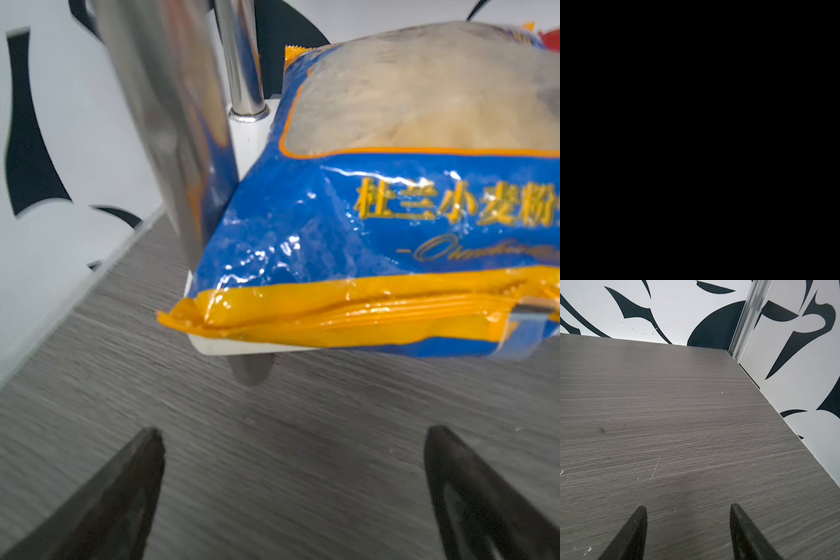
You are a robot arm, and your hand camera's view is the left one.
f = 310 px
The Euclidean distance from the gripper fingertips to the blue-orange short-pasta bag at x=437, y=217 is 8 cm.
